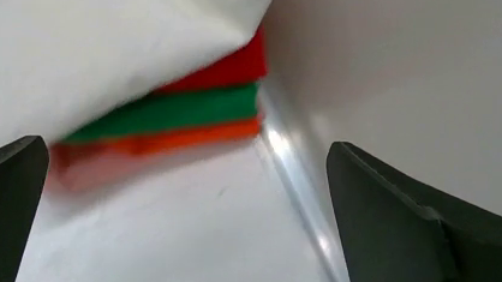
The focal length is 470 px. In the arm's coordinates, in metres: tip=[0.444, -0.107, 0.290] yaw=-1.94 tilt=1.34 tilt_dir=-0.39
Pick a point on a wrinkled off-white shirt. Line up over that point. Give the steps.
Wrinkled off-white shirt: pixel (72, 5)
Where the gripper would land: (170, 261)
Error right in the picture ≈ -0.080 m
Error up in the picture ≈ 0.163 m
Picture right, in the arm's axes = (cos(yaw), sin(yaw)) = (cos(-1.94), sin(-1.94)) = (-0.361, -0.933)
Picture up, in the arm's axes = (-sin(yaw), cos(yaw)) = (0.933, -0.361)
Move = error right × picture right + error up × picture up = -0.080 × (-0.361, -0.933) + 0.163 × (0.933, -0.361) = (0.181, 0.016) m
Target = tip + move = (0.444, -0.107) + (0.181, 0.016) = (0.625, -0.091) m
Length of the move = √(0.181² + 0.016²) = 0.182 m
Lined up before the move (within 0.02 m)? 0.182 ≥ 0.02, so no
